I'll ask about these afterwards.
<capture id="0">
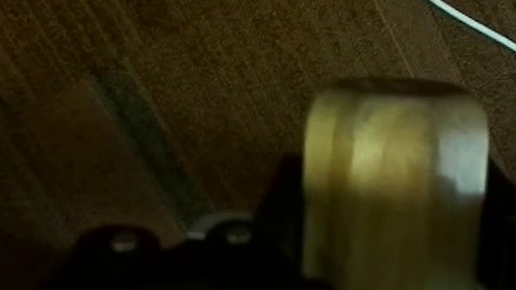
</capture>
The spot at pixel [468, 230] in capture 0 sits 135 mm from the camera.
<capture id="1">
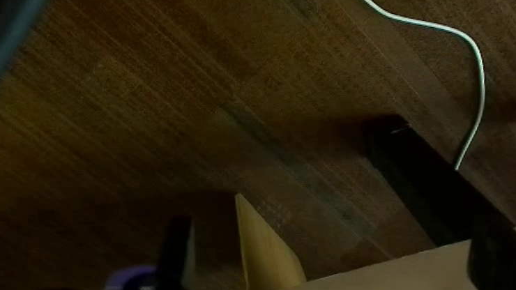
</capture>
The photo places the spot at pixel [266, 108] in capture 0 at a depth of 995 mm.
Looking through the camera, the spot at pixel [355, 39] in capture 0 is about 995 mm away.
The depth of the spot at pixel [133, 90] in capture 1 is 1261 mm.
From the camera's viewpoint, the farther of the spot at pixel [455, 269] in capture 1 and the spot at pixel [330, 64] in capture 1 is the spot at pixel [330, 64] in capture 1.
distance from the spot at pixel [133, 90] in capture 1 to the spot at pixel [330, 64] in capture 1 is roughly 498 mm
